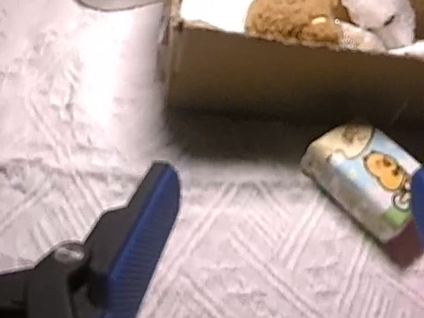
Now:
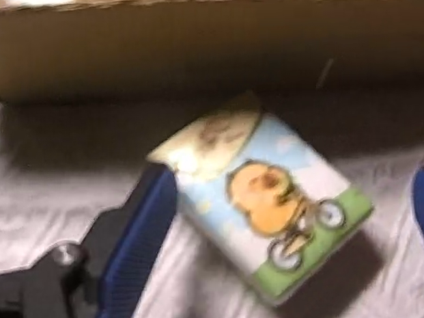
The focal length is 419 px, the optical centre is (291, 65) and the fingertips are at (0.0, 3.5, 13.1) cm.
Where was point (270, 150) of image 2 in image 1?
[383, 147]
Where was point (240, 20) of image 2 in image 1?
[363, 68]
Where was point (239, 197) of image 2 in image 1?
[372, 169]
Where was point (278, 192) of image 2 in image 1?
[392, 168]
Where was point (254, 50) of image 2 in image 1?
[369, 89]
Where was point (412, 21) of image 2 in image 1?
out of view
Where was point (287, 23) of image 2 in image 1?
[388, 74]
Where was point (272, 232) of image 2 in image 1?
[392, 189]
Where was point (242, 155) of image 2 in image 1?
[368, 148]
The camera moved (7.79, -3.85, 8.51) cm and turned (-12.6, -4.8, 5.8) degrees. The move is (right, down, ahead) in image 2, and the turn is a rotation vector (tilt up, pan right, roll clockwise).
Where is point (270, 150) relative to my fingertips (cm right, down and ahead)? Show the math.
Match in image 1: (383, 147)
Lens distortion: small
Corrected for the turn = (383, 147) rotated by (12.6, 4.8, -5.8) degrees = (422, 43)
Parallax in x = 422 - 270 = 152 px
Pixels from centre = 422 - 291 = 131 px
Depth = (focal length × move right - pixels from centre × move ahead) / parallax = (419 × 7.79 - 131 × 8.51) / 152 = (3264.01 - 1114.81) / 152 = 2149.2 / 152 = 14.1 cm
Right of the camera = (x - centre x) × depth / focal length = (270 - 291) × 14.1 / 419 = -0.7 cm
Down from the camera = (y - centre y) × depth / focal length = (150 - 65) × 14.1 / 419 = 2.9 cm
Offset = (right, down, depth) - fingertips = (-0.7, 2.9, 14.1) - (0.0, 3.5, 13.1) = (-0.7, -0.6, 1.0) cm
Would the fingertips close on that exact spot? maybe
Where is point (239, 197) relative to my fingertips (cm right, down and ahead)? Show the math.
Match in image 1: (372, 169)
Lens distortion: small
Corrected for the turn = (372, 169) rotated by (12.6, 4.8, -5.8) degrees = (412, 66)
Parallax in x = 412 - 239 = 173 px
Pixels from centre = 412 - 291 = 121 px
Depth = (focal length × move right - pixels from centre × move ahead) / parallax = (419 × 7.79 - 121 × 8.51) / 173 = (3264.01 - 1029.71) / 173 = 2234.3 / 173 = 12.9 cm
Right of the camera = (x - centre x) × depth / focal length = (239 - 291) × 12.9 / 419 = -1.6 cm
Down from the camera = (y - centre y) × depth / focal length = (197 - 65) × 12.9 / 419 = 4.1 cm
Offset = (right, down, depth) - fingertips = (-1.6, 4.1, 12.9) - (0.0, 3.5, 13.1) = (-1.6, 0.6, -0.2) cm
Would the fingertips close on that exact spot? yes
